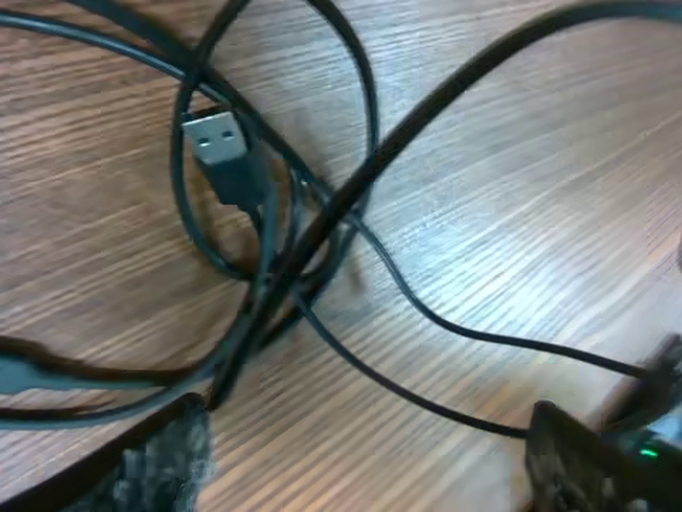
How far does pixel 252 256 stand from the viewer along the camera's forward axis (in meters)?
0.161

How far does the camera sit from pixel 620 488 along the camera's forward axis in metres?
0.059

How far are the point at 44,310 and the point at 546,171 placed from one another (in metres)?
0.233

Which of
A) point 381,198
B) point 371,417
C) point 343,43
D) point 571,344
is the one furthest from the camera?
point 571,344

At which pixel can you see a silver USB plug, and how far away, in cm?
[220,150], 13.1 cm

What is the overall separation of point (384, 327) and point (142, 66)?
0.133m

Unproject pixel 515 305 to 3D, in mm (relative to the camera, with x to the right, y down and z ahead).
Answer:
(100, 28, 258)

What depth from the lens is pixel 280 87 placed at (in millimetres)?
154

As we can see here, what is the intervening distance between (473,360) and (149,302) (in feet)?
0.561

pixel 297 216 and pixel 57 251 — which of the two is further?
pixel 297 216

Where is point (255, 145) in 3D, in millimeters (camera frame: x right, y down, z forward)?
(-26, -34, 145)

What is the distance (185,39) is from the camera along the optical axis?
0.135 meters

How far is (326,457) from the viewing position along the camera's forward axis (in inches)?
7.94

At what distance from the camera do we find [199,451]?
0.300 feet

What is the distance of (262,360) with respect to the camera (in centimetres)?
17.3

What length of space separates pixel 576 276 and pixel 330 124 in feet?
0.684

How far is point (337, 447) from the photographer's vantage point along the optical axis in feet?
0.670

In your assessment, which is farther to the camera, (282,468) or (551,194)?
(551,194)
